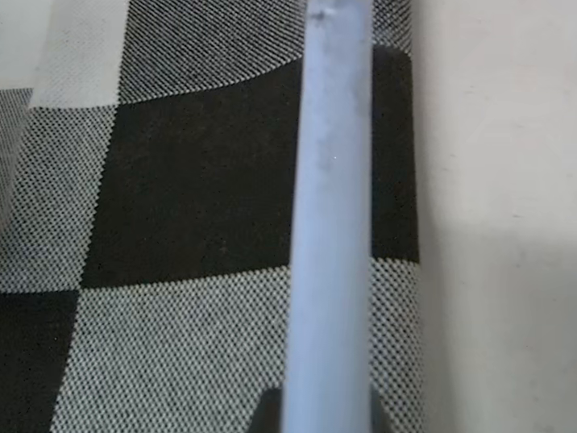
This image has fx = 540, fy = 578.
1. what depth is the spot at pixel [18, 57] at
around 28.7 cm
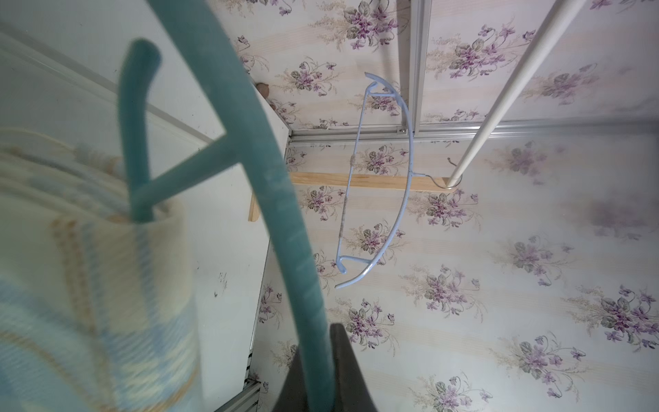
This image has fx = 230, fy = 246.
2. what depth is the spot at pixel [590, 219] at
around 55.6 cm
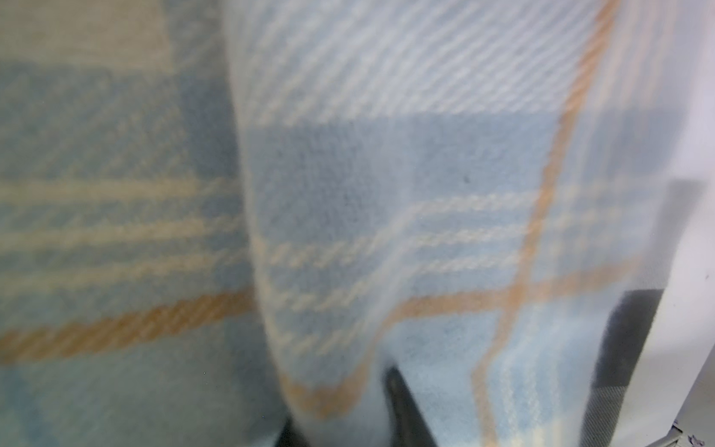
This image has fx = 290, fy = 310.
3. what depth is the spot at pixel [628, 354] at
around 21.9 cm
